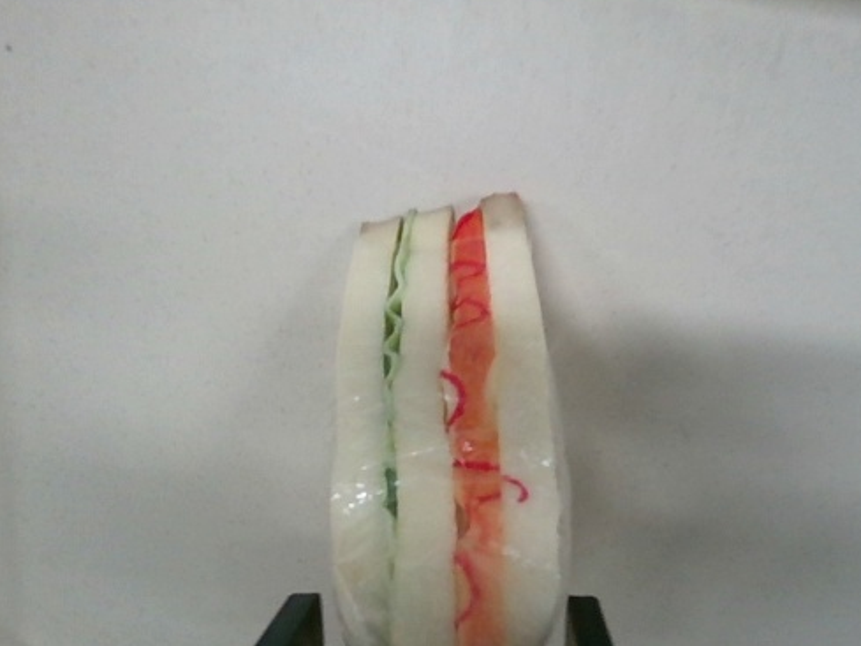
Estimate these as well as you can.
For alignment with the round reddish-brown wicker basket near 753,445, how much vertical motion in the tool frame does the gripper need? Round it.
no round reddish-brown wicker basket visible
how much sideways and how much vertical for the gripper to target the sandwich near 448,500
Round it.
0 centimetres to the right, 4 centimetres up
